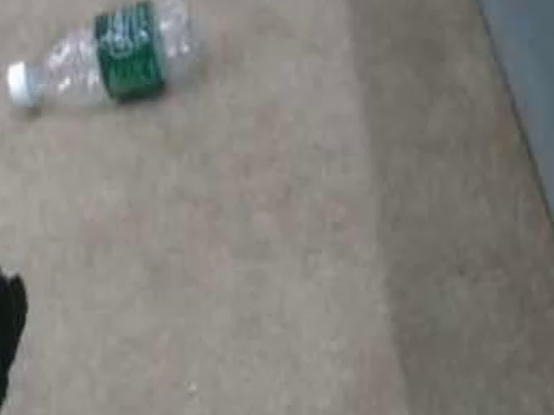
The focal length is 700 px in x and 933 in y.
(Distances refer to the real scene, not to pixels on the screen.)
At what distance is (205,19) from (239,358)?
0.360 m

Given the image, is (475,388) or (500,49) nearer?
(475,388)

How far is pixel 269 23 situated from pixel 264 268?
272 millimetres

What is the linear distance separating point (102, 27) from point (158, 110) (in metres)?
0.075

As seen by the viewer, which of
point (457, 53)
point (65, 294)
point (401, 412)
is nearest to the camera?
point (401, 412)

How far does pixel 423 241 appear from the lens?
0.518m

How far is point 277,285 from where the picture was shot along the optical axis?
0.507 meters

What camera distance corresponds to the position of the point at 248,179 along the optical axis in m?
0.582

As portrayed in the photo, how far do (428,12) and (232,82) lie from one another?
19.9 cm

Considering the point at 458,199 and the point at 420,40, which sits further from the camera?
the point at 420,40

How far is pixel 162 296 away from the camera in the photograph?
1.684ft

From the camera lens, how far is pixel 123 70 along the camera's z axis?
648mm

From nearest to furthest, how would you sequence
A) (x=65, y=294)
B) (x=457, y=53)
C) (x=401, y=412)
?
(x=401, y=412), (x=65, y=294), (x=457, y=53)

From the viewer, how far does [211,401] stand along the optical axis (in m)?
0.451

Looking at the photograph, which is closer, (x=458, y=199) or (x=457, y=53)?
(x=458, y=199)

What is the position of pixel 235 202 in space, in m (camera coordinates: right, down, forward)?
(-0.033, -0.002, 0.567)

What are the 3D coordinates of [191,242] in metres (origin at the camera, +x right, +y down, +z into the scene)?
(-0.067, 0.022, 0.545)

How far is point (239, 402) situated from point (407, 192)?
0.192m

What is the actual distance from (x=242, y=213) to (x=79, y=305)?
13.7 cm

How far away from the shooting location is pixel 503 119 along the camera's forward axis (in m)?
0.591

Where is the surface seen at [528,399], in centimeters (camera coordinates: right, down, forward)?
(15.4, 8.9, 42.5)

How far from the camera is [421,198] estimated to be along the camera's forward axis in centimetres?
54.6

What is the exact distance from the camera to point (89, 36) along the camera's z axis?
65.9 centimetres
